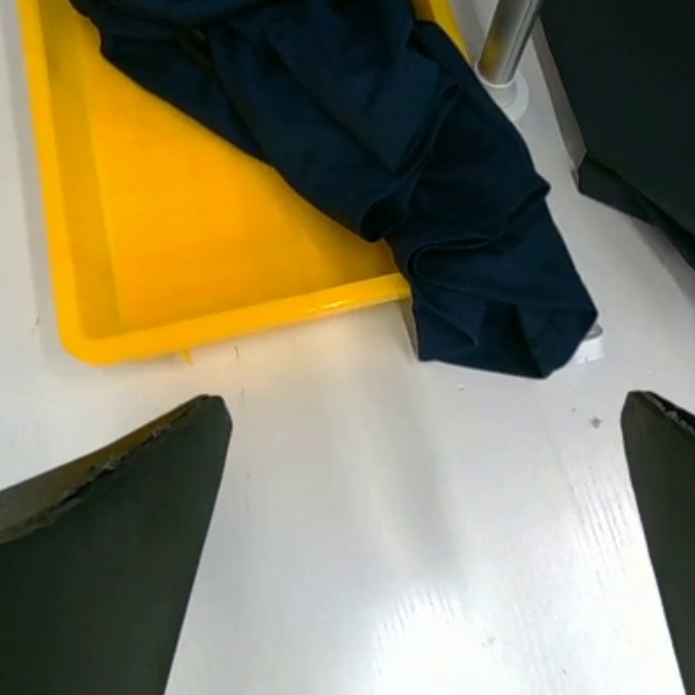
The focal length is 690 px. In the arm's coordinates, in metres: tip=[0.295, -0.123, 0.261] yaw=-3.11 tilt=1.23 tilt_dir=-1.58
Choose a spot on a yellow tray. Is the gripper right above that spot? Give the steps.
Yellow tray: at (143, 217)
Spot straight below the gripper: (382, 503)
Gap right in the image ≈ -0.147 m
Gap up in the image ≈ 0.166 m
Image right, in the arm's axes = (cos(yaw), sin(yaw)) = (cos(-3.11), sin(-3.11)) = (-1.000, -0.032)
Image up, in the arm's axes = (-sin(yaw), cos(yaw)) = (0.032, -1.000)
Move = gap right × image right + gap up × image up = -0.147 × (-1.000, -0.032) + 0.166 × (0.032, -1.000) = (0.152, -0.161) m
Target = tip + move = (0.295, -0.123) + (0.152, -0.161) = (0.447, -0.284) m
Length of the move = √(0.152² + (-0.161)²) = 0.221 m
Lined up (within 0.02 m)? 0.221 ≥ 0.02, so no
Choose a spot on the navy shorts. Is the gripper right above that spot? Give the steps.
Navy shorts: at (373, 129)
Spot straight below the gripper: (382, 503)
Gap right in the image ≈ -0.011 m
Gap up in the image ≈ 0.189 m
Image right, in the arm's axes = (cos(yaw), sin(yaw)) = (cos(-3.11), sin(-3.11)) = (-1.000, -0.032)
Image up, in the arm's axes = (-sin(yaw), cos(yaw)) = (0.032, -1.000)
Move = gap right × image right + gap up × image up = -0.011 × (-1.000, -0.032) + 0.189 × (0.032, -1.000) = (0.017, -0.189) m
Target = tip + move = (0.295, -0.123) + (0.017, -0.189) = (0.312, -0.312) m
Length of the move = √(0.017² + (-0.189)²) = 0.190 m
Lined up (within 0.02 m)? 0.190 ≥ 0.02, so no
